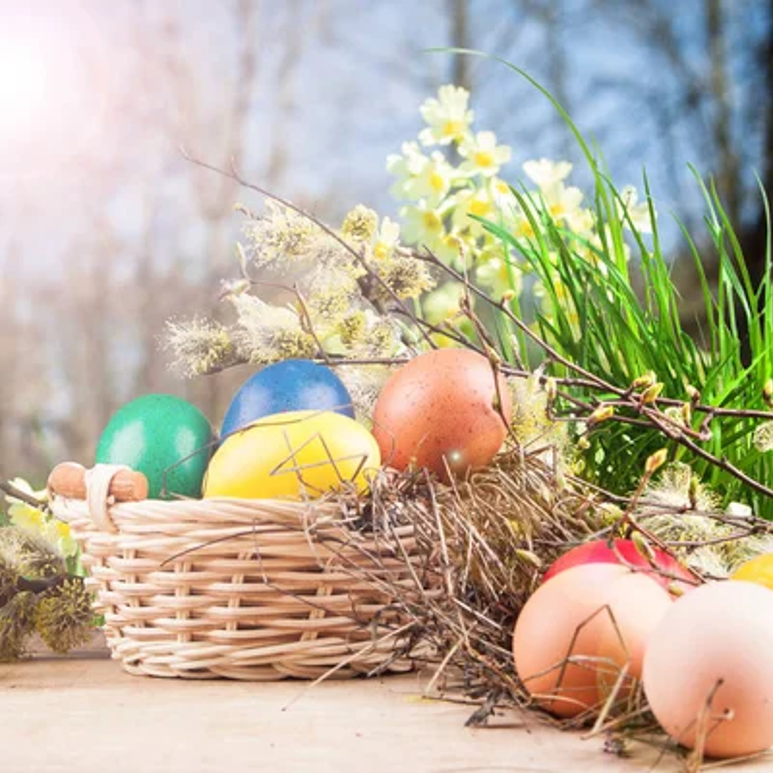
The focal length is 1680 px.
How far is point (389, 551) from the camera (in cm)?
55.0
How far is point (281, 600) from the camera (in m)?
0.549
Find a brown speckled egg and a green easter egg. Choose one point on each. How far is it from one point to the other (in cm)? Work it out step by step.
Brown speckled egg: at (443, 414), depth: about 55.6 cm
Green easter egg: at (161, 443), depth: about 60.1 cm
Difference across the image: about 9.9 cm
Depth difference = 60.1 - 55.6 = 4.5 cm
Total distance = sqrt(difference across the image^2 + depth difference^2) = sqrt(9.9^2 + 4.5^2) = 10.9 cm
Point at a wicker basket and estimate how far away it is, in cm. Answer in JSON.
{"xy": [242, 586], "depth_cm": 54.6}
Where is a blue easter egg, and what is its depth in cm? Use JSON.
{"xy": [286, 393], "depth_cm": 59.4}
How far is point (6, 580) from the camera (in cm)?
61.3
